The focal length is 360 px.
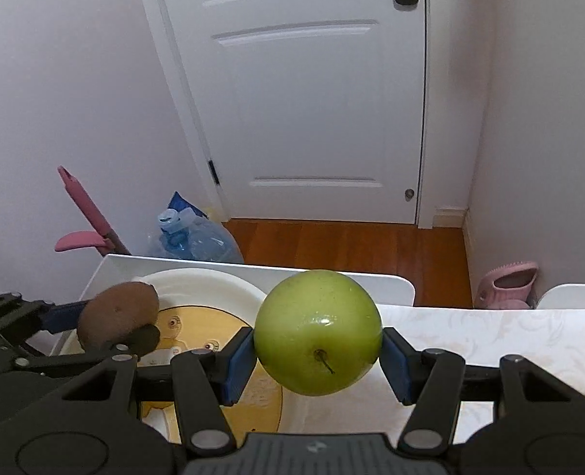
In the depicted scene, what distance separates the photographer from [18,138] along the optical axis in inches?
22.86

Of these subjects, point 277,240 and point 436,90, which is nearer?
point 436,90

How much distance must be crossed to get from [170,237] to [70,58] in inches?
20.80

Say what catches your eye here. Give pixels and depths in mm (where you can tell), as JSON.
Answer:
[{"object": "green apple", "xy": [318, 332], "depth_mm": 114}, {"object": "table", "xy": [529, 334], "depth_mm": 227}, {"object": "white door", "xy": [310, 96], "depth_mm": 1061}, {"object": "water jug", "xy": [194, 237]}]

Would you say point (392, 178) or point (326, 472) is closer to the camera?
point (326, 472)

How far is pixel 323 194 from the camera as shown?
1338mm

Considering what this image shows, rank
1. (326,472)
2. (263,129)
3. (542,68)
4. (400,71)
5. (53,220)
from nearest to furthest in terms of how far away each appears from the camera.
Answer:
(326,472), (542,68), (53,220), (400,71), (263,129)

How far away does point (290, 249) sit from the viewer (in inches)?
54.23

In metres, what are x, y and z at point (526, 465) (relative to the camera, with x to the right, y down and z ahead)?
(0.038, 0.037, 0.041)

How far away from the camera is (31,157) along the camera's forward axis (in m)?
0.627

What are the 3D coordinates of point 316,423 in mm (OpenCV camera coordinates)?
(14, 123, 217)

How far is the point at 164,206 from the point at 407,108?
0.844 m

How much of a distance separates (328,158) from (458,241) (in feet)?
1.894

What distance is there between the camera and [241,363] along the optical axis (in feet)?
0.364

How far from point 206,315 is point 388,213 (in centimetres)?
115.7

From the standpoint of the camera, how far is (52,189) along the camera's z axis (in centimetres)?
69.7

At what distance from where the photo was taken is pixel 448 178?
1163mm

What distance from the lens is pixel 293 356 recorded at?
11.5cm
